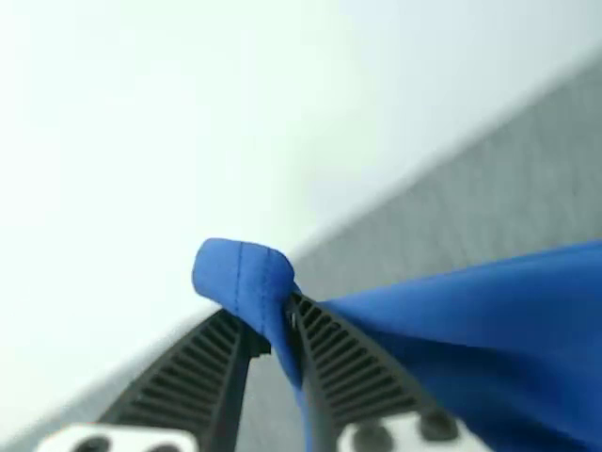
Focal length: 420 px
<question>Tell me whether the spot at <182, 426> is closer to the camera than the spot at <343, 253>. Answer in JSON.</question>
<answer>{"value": true}</answer>
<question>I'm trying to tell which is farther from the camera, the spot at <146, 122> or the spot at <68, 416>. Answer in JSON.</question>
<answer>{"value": "spot at <68, 416>"}</answer>
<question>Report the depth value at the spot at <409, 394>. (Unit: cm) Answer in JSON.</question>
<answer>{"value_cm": 8.4}</answer>
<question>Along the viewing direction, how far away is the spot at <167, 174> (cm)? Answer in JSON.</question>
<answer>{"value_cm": 48.1}</answer>
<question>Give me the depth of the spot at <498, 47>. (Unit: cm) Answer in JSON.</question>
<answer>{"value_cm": 57.4}</answer>
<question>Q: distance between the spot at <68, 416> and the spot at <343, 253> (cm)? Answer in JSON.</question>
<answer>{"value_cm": 41.5}</answer>
